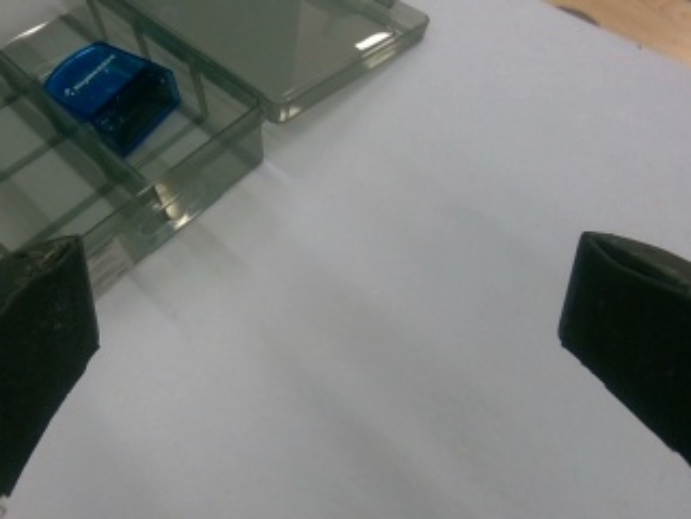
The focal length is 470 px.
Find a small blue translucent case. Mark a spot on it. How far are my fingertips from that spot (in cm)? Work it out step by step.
Where the fingertips would meet: at (330, 286), depth ≈ 11.2 cm
Small blue translucent case: at (117, 91), depth ≈ 24.4 cm
Ahead = object depth - fingertip depth = 24.4 - 11.2 = 13.2 cm
Right of the fingertips ≈ -10.0 cm
Down from the fingertips ≈ -9.4 cm
Distance = sqrt(ahead^2 + right^2 + down^2) = sqrt(13.2^2 + (-10.0)^2 + (-9.4)^2) = 19.0 cm
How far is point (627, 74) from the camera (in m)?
0.272
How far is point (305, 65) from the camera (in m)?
0.278
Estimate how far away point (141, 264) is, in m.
0.223
